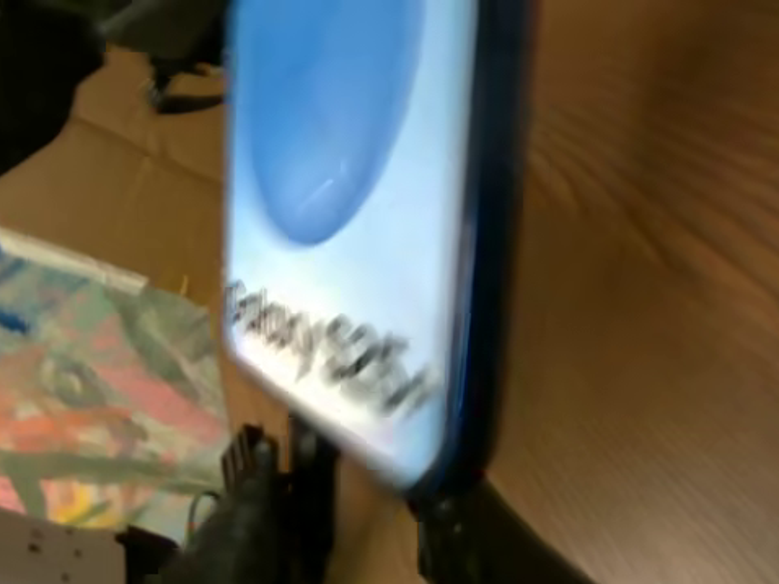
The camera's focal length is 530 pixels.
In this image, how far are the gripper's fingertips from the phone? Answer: approximately 5 centimetres
